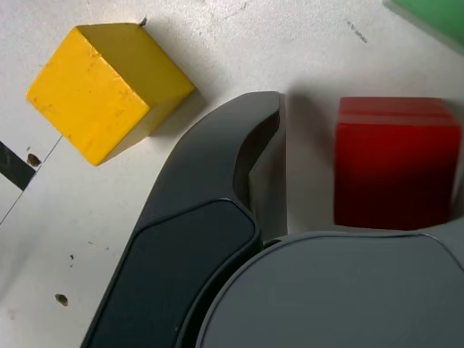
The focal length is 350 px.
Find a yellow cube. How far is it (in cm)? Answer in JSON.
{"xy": [109, 85], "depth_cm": 13.0}
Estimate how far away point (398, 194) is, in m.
0.11
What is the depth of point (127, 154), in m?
0.18
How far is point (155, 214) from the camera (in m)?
0.08
